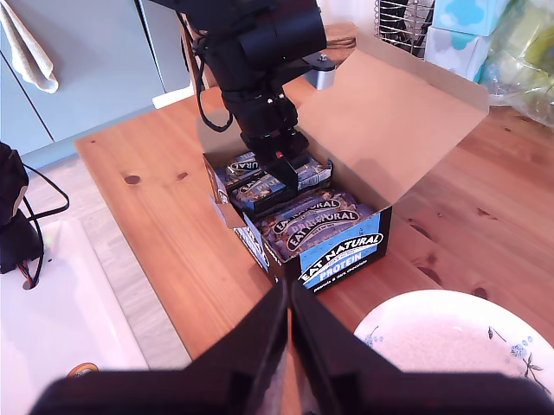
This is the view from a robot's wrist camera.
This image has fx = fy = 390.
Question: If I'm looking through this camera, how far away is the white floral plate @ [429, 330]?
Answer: Depth: 403mm.

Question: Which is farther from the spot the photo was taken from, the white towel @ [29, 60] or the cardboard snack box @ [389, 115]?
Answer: The white towel is further.

